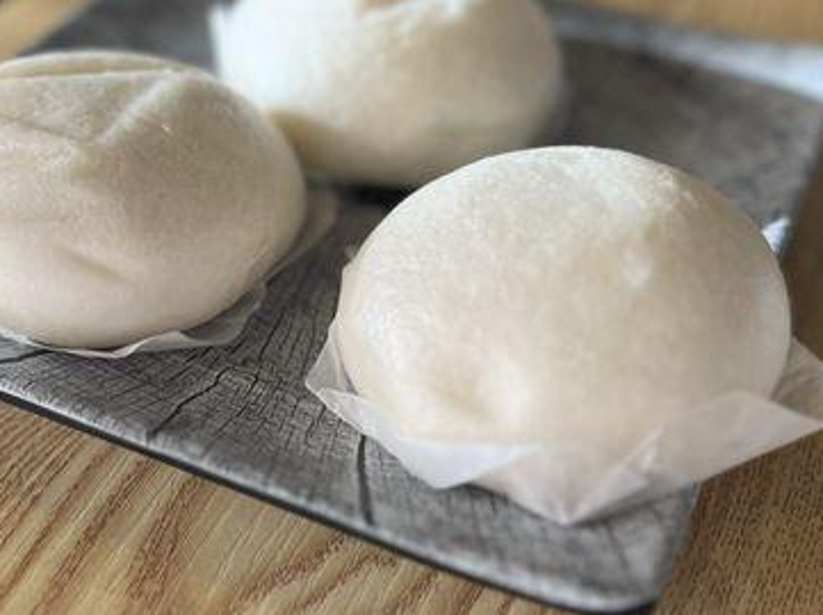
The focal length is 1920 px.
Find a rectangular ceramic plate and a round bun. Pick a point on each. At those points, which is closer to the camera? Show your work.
Rectangular ceramic plate: at (261, 376), depth: about 42.1 cm
Round bun: at (559, 304), depth: about 38.3 cm
Compare the depths: 38.3 < 42.1
Answer: round bun
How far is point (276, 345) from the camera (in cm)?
43.3
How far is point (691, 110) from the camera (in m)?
0.526
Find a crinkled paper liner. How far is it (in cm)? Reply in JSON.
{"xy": [591, 468], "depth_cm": 37.6}
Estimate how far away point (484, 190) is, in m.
0.410
